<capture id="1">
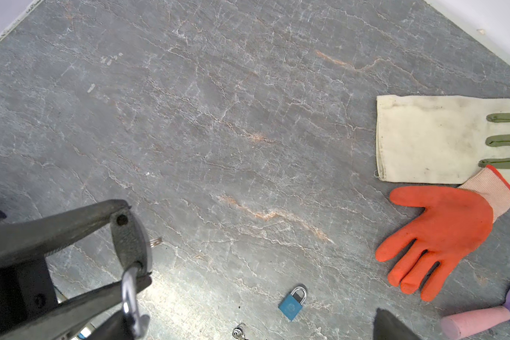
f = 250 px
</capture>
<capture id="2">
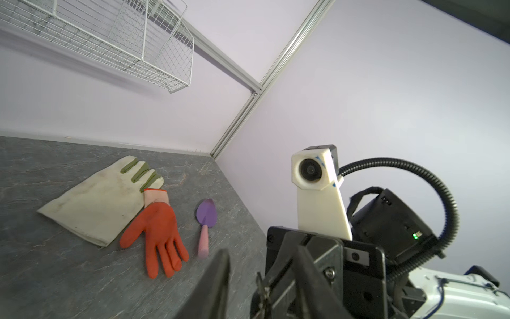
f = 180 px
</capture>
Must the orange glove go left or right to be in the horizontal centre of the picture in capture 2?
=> Right
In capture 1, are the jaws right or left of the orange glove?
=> Left
